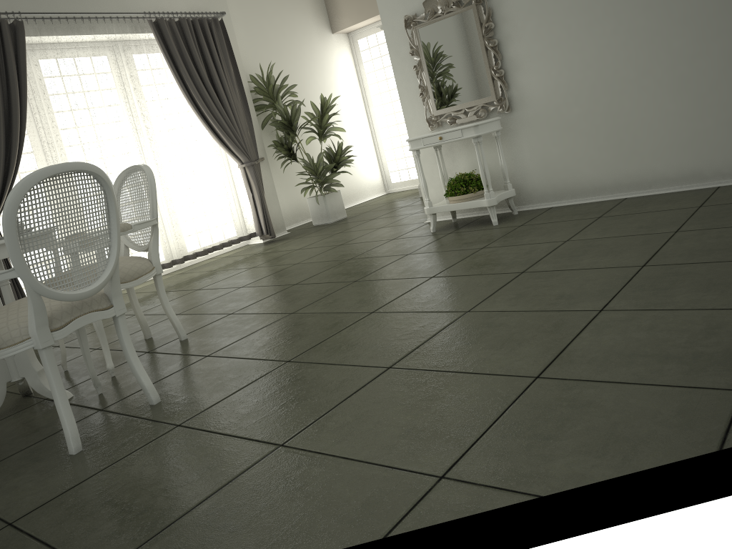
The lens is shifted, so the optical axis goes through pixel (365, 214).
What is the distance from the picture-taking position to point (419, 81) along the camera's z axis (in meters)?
5.55

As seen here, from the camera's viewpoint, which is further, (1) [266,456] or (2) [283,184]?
(2) [283,184]

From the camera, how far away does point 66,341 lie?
4.49m

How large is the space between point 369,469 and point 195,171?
5.56 metres

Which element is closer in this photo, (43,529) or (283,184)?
(43,529)

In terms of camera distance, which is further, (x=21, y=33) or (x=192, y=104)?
(x=192, y=104)

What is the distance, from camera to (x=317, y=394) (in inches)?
92.8

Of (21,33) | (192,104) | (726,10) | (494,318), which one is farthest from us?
(192,104)

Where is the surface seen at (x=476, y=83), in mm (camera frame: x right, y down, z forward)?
(909, -1083, 5194)

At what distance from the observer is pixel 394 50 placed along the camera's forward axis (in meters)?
5.68

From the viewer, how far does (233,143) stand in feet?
22.6

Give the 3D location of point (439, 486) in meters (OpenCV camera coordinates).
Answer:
(0.18, 0.67, 1.57)

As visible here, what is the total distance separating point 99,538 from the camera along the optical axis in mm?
1715

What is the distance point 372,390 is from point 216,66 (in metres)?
5.46

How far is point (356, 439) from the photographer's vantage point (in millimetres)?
1923

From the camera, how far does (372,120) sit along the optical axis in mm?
9650

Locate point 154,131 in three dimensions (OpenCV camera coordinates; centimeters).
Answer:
(-218, -86, 652)

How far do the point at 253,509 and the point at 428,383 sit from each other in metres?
0.77

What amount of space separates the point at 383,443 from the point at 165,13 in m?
5.86

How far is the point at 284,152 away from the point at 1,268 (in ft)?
15.6

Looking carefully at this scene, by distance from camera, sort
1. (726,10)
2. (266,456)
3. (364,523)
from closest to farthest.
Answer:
(364,523) < (266,456) < (726,10)

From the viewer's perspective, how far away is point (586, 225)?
13.4ft

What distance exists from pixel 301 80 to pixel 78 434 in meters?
6.85
